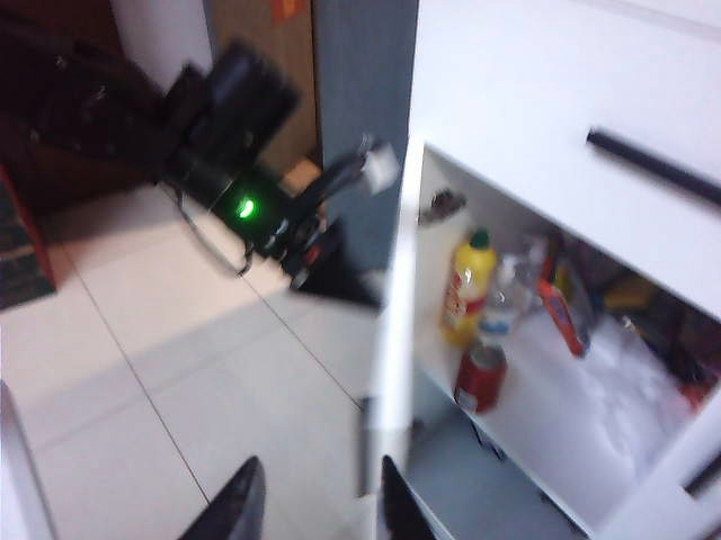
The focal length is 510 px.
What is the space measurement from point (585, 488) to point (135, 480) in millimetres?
1005

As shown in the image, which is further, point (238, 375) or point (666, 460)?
point (238, 375)

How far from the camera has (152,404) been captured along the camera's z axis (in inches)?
54.07

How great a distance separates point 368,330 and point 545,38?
1.238m

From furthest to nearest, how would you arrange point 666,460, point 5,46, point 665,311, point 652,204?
point 665,311
point 666,460
point 652,204
point 5,46

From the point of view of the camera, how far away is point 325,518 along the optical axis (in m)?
1.158

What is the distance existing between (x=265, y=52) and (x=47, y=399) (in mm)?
1358

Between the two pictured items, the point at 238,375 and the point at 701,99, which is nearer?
the point at 701,99

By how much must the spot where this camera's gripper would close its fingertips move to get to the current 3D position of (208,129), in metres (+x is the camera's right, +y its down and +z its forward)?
(-0.099, -0.132, 0.256)

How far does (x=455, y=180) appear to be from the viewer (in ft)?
2.276

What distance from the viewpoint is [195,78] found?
1.140 feet

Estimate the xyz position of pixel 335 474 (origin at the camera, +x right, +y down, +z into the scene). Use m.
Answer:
(-0.077, 0.496, 1.237)

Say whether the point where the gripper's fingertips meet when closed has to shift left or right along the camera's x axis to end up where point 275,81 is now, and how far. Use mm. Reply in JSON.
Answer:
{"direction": "left", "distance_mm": 53}

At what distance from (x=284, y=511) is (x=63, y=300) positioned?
1.021 m

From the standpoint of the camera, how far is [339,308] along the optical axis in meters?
1.656

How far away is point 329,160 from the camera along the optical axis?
1546mm

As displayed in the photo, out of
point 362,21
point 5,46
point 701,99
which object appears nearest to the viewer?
point 5,46

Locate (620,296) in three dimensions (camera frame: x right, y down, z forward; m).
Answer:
(0.438, 0.049, 0.891)

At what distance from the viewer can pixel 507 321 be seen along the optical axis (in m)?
0.871

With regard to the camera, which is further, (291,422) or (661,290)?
(291,422)

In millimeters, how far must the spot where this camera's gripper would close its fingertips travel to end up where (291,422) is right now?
1312

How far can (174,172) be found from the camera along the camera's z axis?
0.365 meters

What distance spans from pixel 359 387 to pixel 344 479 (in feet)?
0.880

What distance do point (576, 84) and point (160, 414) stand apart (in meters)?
1.289

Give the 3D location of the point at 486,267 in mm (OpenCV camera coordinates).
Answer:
(176, -2, 756)

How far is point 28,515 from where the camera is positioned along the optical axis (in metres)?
0.423

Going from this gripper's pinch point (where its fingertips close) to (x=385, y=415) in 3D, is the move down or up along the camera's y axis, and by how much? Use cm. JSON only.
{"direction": "down", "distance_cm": 8.1}
